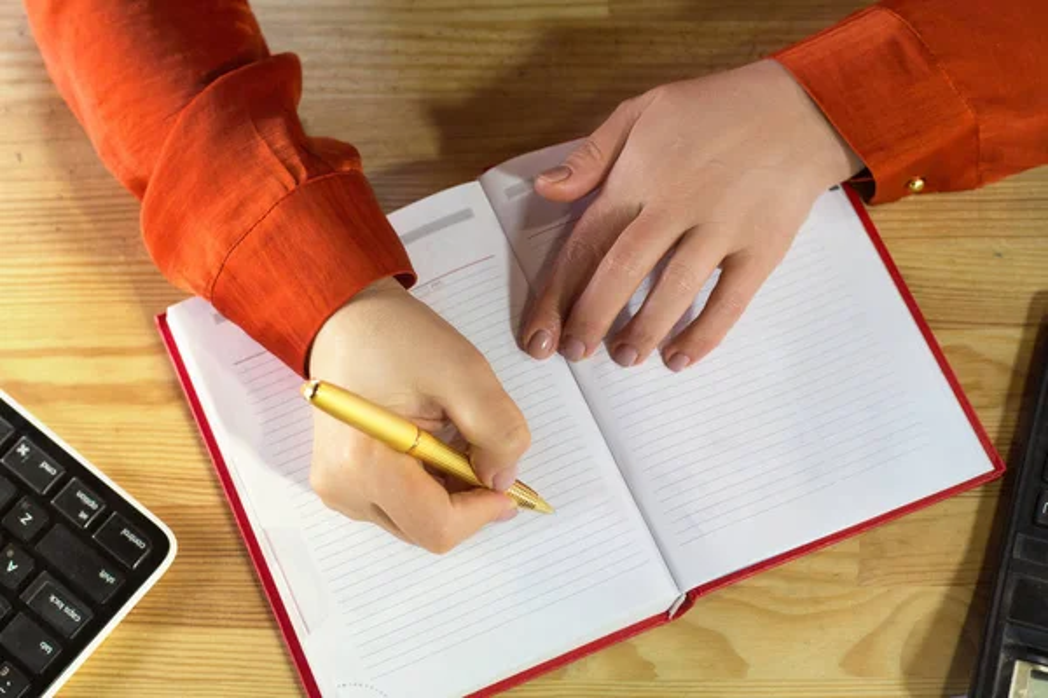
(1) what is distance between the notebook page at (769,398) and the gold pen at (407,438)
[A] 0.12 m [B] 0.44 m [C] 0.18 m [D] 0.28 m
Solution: C
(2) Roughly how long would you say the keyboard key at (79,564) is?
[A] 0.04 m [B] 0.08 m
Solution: A
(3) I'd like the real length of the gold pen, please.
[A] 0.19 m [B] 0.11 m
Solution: B
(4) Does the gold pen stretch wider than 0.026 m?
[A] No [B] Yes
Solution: A
